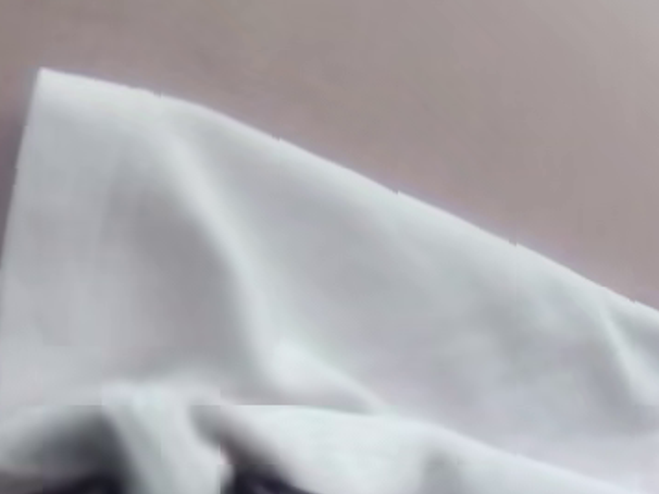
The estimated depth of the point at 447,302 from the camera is 17.5 centimetres.
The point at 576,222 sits 22.4 centimetres from the camera.
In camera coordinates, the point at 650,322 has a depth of 23.0 centimetres.
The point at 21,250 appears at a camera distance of 12.1 centimetres.
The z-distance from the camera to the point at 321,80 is 17.0 centimetres.
